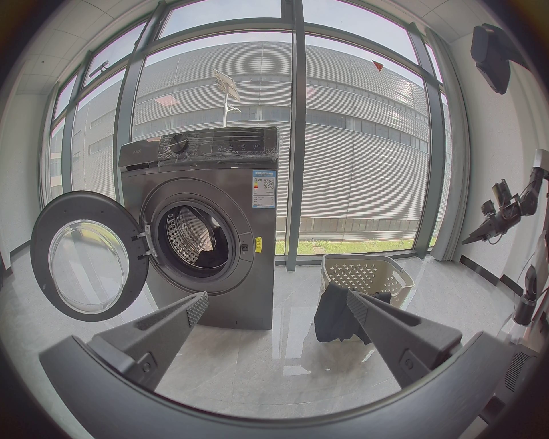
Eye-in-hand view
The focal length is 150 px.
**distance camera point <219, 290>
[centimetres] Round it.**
53 centimetres.

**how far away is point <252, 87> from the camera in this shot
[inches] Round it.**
34 inches.

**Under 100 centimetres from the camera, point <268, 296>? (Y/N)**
Y.

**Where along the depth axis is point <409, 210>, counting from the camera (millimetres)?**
1185 millimetres.

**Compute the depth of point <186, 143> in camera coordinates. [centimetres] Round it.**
37 centimetres.

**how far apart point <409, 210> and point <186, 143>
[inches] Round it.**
72 inches.

